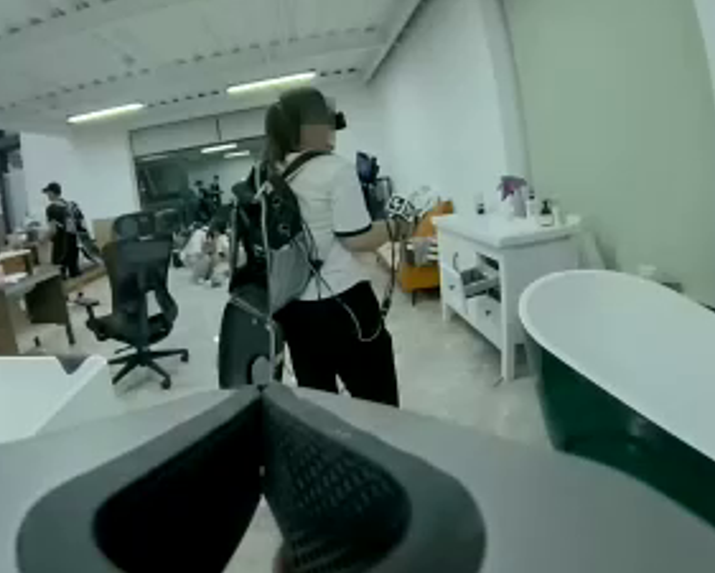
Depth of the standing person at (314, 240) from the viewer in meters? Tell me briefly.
Roughly 1.17m.

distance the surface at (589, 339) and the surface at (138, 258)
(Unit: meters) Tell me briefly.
approx 2.22m

